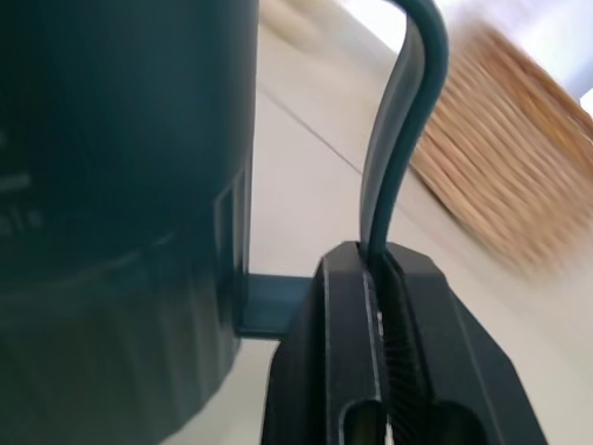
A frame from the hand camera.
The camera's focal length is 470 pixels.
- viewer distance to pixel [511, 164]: 32 cm
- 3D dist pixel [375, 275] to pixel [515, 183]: 29 cm
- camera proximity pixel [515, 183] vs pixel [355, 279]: Pixel [355, 279]
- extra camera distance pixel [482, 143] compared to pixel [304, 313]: 25 cm
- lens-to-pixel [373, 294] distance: 7 cm
